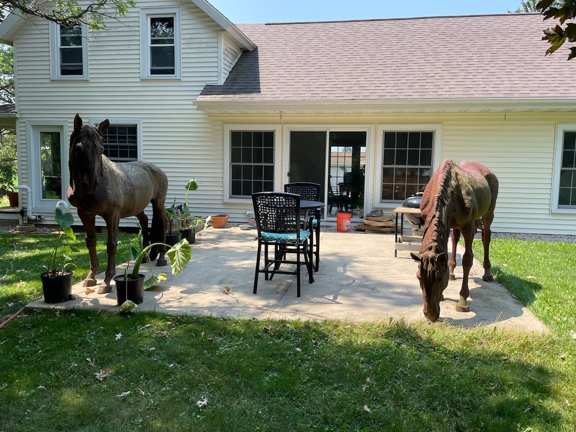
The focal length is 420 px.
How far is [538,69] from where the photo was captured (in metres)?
9.45

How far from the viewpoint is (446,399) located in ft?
9.06

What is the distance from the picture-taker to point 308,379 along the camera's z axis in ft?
9.81

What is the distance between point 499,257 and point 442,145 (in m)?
3.34

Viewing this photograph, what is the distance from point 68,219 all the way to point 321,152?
646 cm

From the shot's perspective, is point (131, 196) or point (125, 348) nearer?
point (125, 348)

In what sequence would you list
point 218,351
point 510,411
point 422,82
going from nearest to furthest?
point 510,411 < point 218,351 < point 422,82

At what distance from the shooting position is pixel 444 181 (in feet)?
13.3

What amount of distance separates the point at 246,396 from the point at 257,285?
2.11 m

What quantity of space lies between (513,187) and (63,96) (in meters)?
10.9

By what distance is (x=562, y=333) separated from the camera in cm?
372

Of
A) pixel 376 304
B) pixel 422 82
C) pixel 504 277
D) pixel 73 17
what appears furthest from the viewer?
pixel 422 82

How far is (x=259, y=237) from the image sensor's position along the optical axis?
4.84m

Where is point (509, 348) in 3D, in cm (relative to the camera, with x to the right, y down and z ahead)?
(180, 107, 344)

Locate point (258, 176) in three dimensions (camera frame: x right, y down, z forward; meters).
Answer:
(-0.74, -0.96, 10.27)

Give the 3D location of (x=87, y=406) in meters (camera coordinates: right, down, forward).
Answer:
(-1.28, 1.22, 2.69)

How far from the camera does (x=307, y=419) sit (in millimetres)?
2576

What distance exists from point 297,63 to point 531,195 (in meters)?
6.32

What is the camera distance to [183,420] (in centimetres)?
255

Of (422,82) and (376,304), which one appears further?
(422,82)

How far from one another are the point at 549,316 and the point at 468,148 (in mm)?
5888

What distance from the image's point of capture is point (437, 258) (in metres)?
3.47

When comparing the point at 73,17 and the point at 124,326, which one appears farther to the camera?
the point at 73,17
